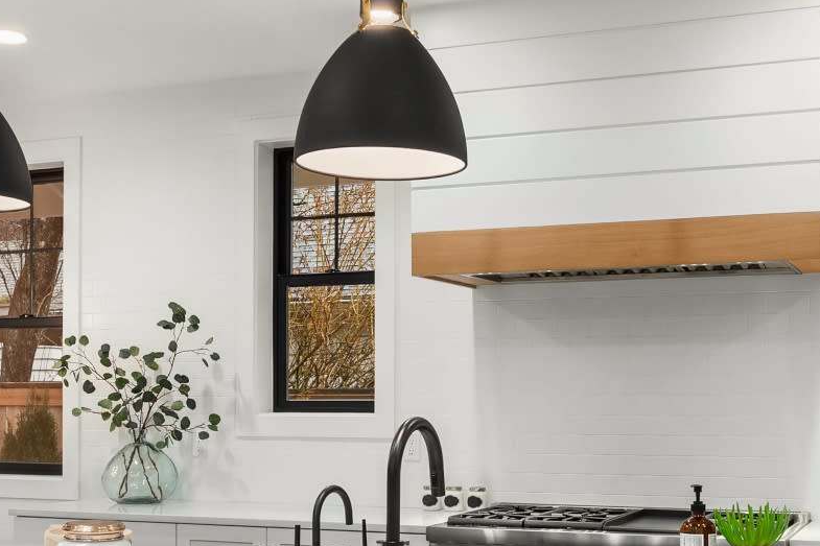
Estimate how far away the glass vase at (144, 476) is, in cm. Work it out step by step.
Edge pixels: (101, 474), (178, 474)
Actual span ≈ 32.6 cm
Span in the image = 178 − 101 = 77 px
Focal length ≈ 1300 px
Distance from the camera = focal length × actual span / span in the image = 1300 × 32.6 / 77 = 550.4 cm
